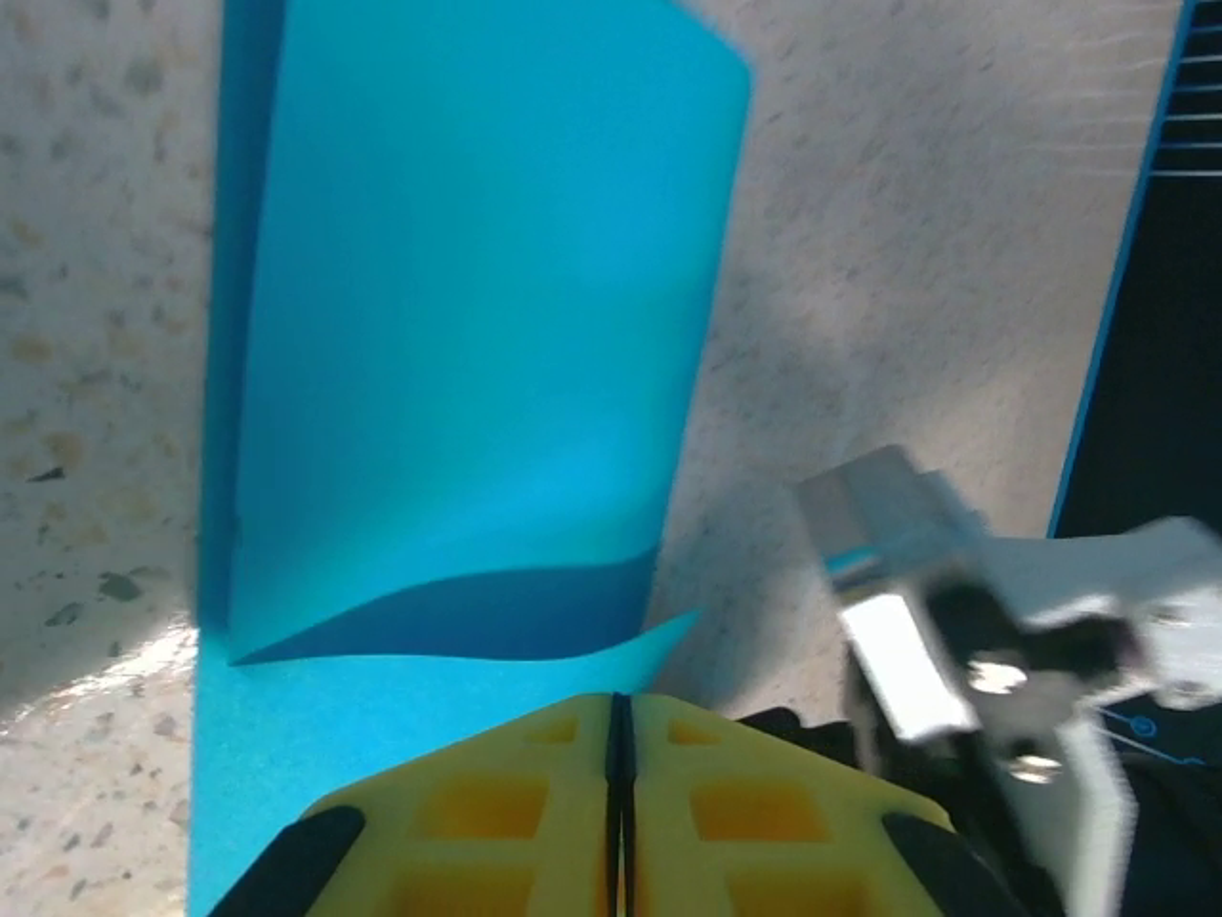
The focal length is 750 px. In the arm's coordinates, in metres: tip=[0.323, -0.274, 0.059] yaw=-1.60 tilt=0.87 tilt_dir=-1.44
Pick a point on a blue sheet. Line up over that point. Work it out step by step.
Blue sheet: at (472, 195)
Spot straight below the gripper: (404, 601)
Error right in the image ~ 0.018 m
Error up in the image ~ 0.064 m
Image right, in the arm's axes = (cos(yaw), sin(yaw)) = (cos(-1.60), sin(-1.60)) = (-0.029, -1.000)
Image up, in the arm's axes = (-sin(yaw), cos(yaw)) = (1.000, -0.029)
Move = error right * image right + error up * image up = 0.018 * (-0.029, -1.000) + 0.064 * (1.000, -0.029) = (0.063, -0.020) m
Target = tip + move = (0.323, -0.274) + (0.063, -0.020) = (0.386, -0.294) m
Length of the move = sqrt(0.063**2 + (-0.020)**2) = 0.066 m
Lined up before the move (within 0.02 m)? 0.066 >= 0.02, so no
